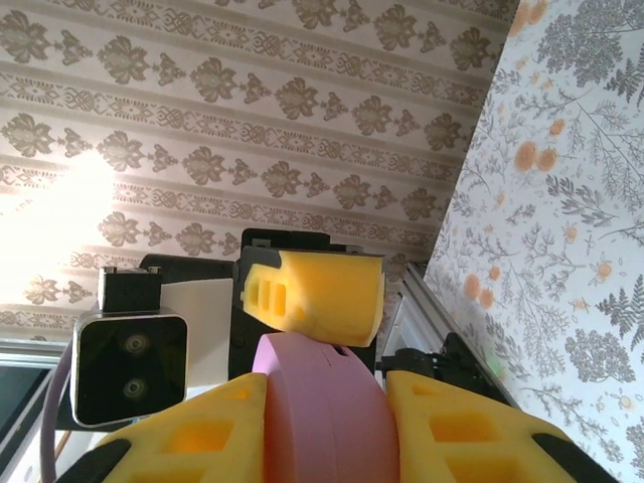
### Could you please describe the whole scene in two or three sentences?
A smooth, rounded pink object is held by yellow gripper fingers with black parts. Behind it are black equipment and a dark, square device. The surroundings are covered in patterned paper, one part with brown floral bands and another with grey plants and orange details, and a bright light glows at the left.

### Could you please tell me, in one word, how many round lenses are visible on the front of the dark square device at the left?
Two

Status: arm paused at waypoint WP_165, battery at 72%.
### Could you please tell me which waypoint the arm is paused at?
WP_165

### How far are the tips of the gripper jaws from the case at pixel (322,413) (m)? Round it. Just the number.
0.02

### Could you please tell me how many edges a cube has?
Twelve edges

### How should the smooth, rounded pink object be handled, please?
Gently, with a light, steady grip.

